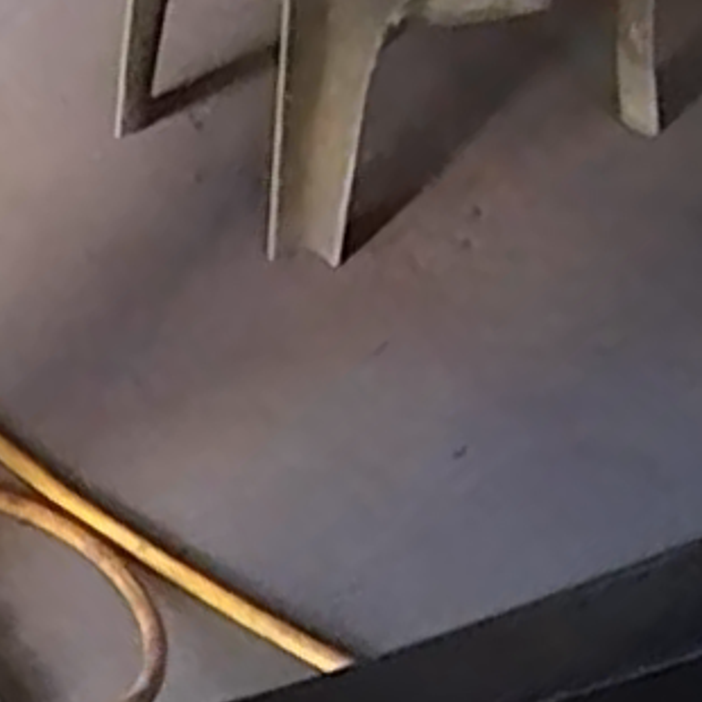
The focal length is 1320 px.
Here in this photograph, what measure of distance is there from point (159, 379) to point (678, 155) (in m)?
0.544

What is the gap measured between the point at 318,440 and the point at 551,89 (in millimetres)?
521

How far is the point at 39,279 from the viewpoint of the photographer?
110.5 cm

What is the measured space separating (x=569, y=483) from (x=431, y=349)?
0.175m

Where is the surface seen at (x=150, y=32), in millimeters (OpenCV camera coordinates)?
(-186, -295, 1201)

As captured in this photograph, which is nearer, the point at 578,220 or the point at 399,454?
the point at 399,454

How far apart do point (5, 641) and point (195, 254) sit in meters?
0.409

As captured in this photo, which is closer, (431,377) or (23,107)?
(431,377)

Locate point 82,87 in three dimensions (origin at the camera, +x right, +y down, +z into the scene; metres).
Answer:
(-0.273, -0.268, 1.316)

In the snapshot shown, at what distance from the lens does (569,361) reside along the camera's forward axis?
1.045 meters

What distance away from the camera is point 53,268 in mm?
1117

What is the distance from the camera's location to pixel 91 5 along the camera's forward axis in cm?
144.3

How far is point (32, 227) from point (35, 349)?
0.168 m

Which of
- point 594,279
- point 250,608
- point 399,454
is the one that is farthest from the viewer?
point 594,279

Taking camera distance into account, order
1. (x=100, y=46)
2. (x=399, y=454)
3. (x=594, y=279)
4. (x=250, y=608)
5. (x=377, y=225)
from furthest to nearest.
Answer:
(x=100, y=46) → (x=377, y=225) → (x=594, y=279) → (x=399, y=454) → (x=250, y=608)

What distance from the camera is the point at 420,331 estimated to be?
106.2cm

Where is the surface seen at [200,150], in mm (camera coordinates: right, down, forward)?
(-140, -187, 1219)

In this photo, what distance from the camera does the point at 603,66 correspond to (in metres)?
1.333

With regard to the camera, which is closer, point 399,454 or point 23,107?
point 399,454

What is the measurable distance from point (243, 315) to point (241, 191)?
153 millimetres

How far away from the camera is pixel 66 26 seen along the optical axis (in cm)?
140.4

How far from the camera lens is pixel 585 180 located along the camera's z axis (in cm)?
122.6

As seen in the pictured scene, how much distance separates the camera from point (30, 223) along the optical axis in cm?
115.9
